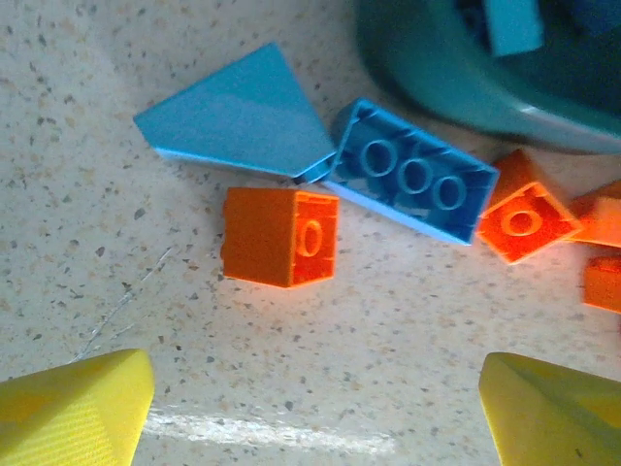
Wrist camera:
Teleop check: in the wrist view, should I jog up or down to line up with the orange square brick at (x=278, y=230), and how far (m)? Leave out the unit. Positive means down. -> -0.018
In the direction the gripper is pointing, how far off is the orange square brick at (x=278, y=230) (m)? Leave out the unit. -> 0.042
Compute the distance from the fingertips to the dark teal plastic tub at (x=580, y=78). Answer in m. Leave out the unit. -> 0.181
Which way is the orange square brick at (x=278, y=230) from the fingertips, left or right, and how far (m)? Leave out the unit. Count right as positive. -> -0.012
